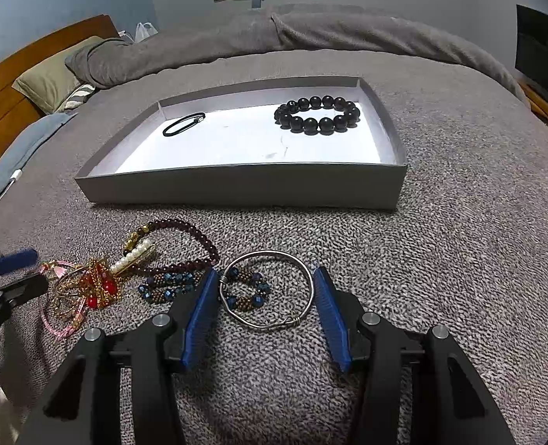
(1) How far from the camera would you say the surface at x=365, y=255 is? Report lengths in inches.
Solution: 5.1 in
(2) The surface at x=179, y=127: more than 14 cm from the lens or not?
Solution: yes
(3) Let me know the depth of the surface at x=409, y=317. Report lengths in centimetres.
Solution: 10.0 cm
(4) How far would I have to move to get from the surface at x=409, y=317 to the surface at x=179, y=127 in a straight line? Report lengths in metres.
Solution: 0.323 m
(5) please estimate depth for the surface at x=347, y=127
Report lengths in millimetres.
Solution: 222 mm
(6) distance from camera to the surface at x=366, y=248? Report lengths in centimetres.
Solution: 13.1 cm
